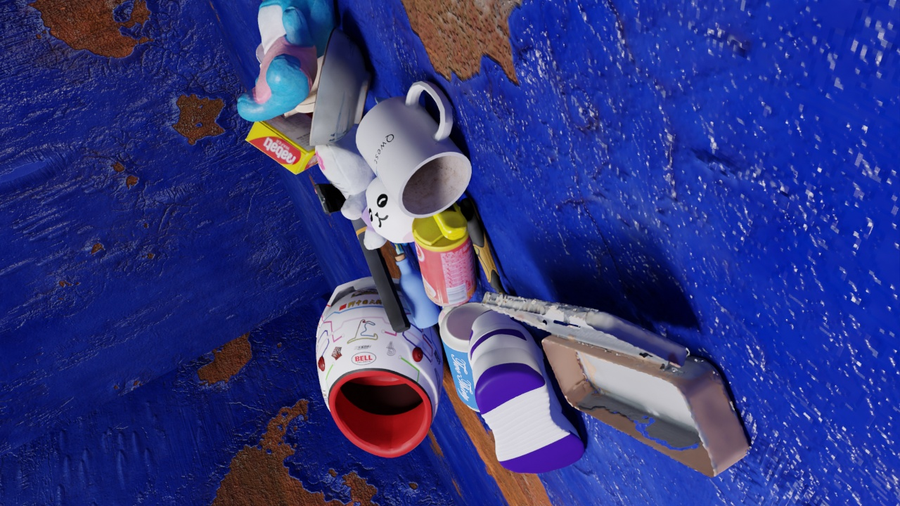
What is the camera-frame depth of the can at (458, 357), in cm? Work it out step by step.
Opposite edges: (477, 302), (467, 406)
True size across the line of sight ≈ 13.3 cm
Size in pixels = √((477 - 467)² + (406 - 302)²) = 104 px
Focal length ≈ 650 px
Distance from the camera = focal length · true size / size in pixels = 650 · 13.3 / 104 = 83.1 cm
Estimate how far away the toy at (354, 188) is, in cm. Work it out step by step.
Opposite edges: (336, 141), (376, 248)
True size across the line of sight ≈ 17.1 cm
Size in pixels = √((376 - 336)² + (248 - 141)²) = 114 px
Distance from the camera = focal length · true size / size in pixels = 650 · 17.1 / 114 = 97.5 cm
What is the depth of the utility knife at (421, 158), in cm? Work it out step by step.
Opposite edges: (388, 98), (446, 209)
True size across the line of sight ≈ 14.1 cm
Size in pixels = √((446 - 388)² + (209 - 98)²) = 125 px
Distance from the camera = focal length · true size / size in pixels = 650 · 14.1 / 125 = 73.3 cm
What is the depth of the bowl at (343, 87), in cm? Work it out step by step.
Opposite edges: (340, 29), (318, 145)
True size across the line of sight ≈ 14.8 cm
Size in pixels = √((340 - 318)² + (145 - 29)²) = 118 px
Distance from the camera = focal length · true size / size in pixels = 650 · 14.8 / 118 = 81.5 cm
